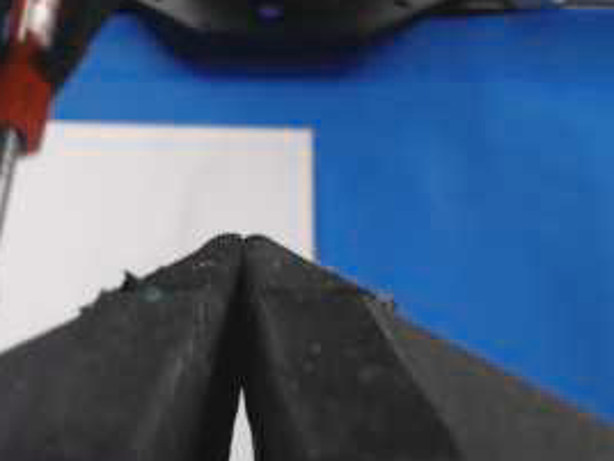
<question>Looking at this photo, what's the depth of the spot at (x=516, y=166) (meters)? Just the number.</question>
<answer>0.634</answer>
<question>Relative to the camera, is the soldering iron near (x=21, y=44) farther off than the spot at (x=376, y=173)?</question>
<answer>No</answer>
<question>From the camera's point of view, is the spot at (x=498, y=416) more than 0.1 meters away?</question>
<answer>No</answer>
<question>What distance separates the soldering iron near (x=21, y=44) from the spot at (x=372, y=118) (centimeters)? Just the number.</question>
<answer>24.2</answer>
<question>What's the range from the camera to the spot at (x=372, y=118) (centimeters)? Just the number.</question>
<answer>65.9</answer>
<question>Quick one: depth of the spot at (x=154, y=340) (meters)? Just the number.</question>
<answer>0.084</answer>
